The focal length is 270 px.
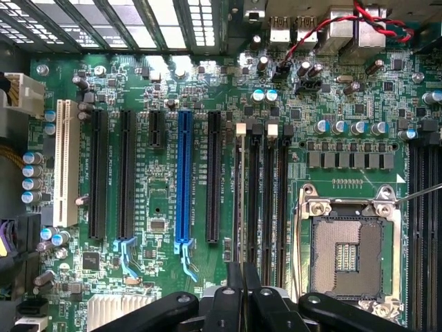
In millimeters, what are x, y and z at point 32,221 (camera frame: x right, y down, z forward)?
(-131, 36, 188)

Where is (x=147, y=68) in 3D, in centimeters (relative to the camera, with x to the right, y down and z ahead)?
(-5.4, -7.3, 19.8)

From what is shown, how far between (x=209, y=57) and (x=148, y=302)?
181 mm

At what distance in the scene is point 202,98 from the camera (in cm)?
19.8

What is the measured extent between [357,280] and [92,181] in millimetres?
202

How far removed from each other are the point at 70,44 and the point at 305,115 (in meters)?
0.17

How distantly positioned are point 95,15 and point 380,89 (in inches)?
7.72

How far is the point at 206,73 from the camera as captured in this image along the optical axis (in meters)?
0.20

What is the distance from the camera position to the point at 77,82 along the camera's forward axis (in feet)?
0.62

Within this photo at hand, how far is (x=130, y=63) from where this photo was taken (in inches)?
7.83

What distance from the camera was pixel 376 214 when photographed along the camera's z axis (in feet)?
0.64

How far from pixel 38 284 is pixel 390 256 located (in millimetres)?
248

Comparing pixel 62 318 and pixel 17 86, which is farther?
pixel 62 318

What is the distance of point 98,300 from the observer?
0.19 metres

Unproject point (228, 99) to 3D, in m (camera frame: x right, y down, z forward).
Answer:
(0.006, -0.051, 0.198)

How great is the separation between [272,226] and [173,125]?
0.10 meters

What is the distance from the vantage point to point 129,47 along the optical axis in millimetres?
190

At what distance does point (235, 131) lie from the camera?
19.7 centimetres

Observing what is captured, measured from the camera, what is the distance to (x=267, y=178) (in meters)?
0.20

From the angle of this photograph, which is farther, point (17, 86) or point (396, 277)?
point (396, 277)
